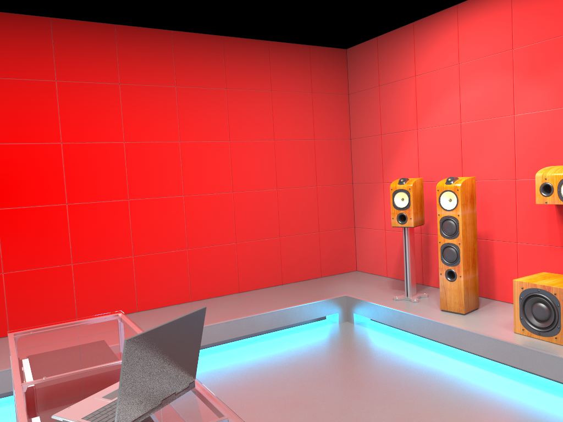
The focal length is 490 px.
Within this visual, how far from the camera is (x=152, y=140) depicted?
435 centimetres

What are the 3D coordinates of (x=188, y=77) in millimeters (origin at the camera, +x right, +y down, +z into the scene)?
(-856, -1231, 4503)

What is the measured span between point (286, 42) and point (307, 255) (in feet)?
7.36

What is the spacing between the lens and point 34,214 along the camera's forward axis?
388 centimetres

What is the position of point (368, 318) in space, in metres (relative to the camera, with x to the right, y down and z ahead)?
(0.80, 1.00, 4.52)

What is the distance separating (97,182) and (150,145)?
568mm

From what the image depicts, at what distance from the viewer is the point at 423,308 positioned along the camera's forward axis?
12.9ft

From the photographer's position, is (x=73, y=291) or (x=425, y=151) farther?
(x=425, y=151)

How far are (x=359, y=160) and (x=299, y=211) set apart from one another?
0.91m

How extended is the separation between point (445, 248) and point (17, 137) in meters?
3.43

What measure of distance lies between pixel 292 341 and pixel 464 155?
7.10 ft

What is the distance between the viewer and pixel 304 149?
17.0 feet

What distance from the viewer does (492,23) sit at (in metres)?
3.87

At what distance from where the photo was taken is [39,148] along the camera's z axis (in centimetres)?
389

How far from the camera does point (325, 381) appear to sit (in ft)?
10.6

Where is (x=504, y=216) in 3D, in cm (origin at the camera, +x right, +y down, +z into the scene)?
(180, 5, 392)

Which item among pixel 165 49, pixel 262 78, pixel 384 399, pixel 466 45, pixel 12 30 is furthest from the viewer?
pixel 262 78

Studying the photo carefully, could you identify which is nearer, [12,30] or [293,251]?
[12,30]

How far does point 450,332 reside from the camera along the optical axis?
137 inches

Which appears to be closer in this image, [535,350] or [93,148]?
[535,350]

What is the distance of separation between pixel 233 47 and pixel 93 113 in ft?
4.92

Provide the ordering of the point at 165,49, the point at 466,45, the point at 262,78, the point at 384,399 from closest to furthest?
the point at 384,399
the point at 466,45
the point at 165,49
the point at 262,78

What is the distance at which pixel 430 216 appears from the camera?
458 cm
